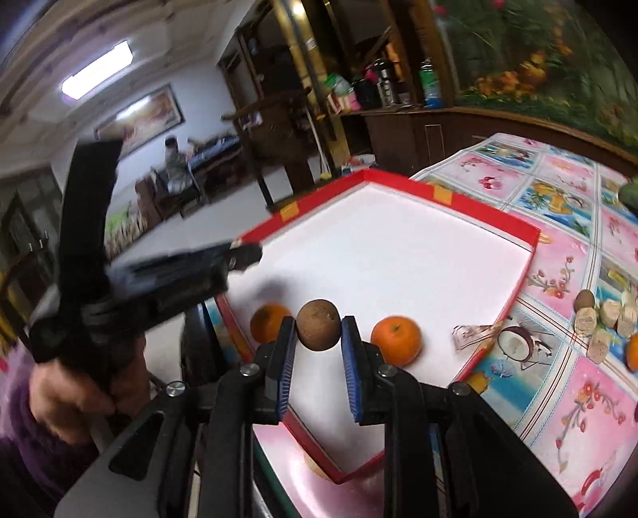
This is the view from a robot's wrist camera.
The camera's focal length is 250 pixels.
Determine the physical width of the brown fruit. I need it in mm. 20 mm
